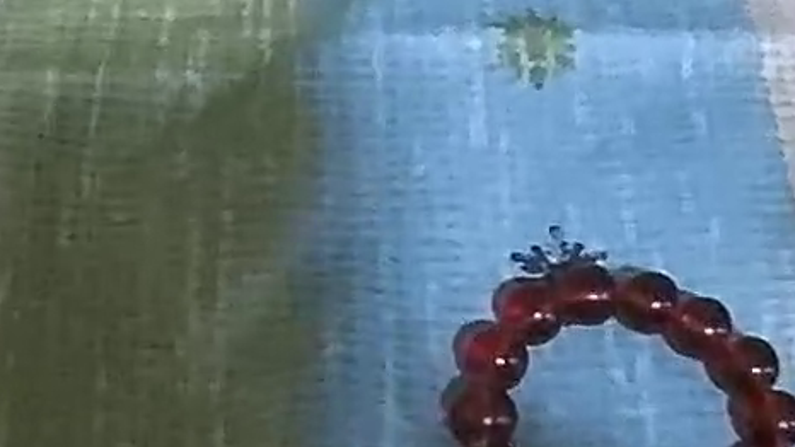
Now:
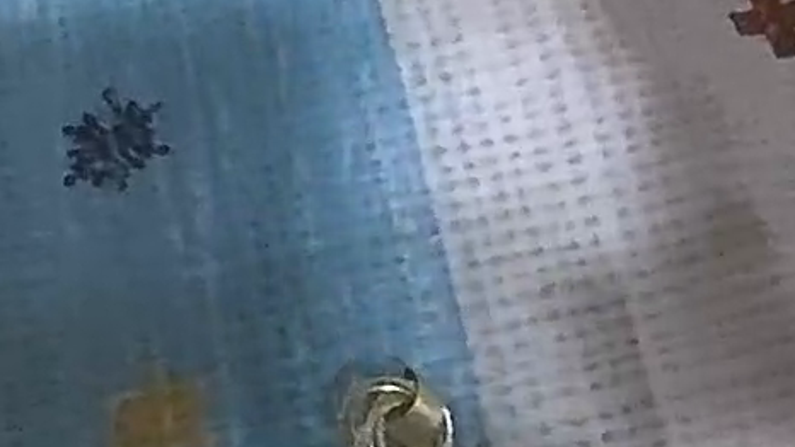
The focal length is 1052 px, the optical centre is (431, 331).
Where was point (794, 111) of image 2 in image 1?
out of view
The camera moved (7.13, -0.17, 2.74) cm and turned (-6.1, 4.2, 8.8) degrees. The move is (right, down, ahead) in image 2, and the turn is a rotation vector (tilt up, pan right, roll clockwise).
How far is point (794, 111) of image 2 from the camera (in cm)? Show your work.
Same point in image 1: out of view, so can't triangulate
Depth ~ 20.8 cm
